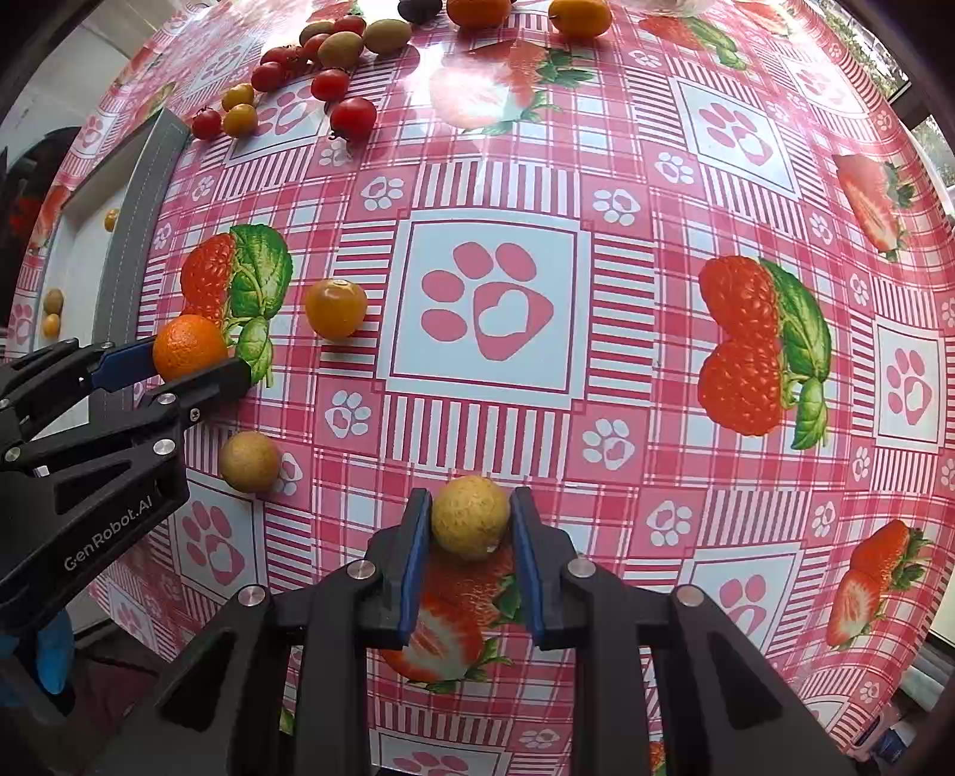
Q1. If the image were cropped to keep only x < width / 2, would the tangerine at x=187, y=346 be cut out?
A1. No.

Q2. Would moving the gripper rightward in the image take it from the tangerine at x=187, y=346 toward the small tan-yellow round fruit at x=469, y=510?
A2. Yes.

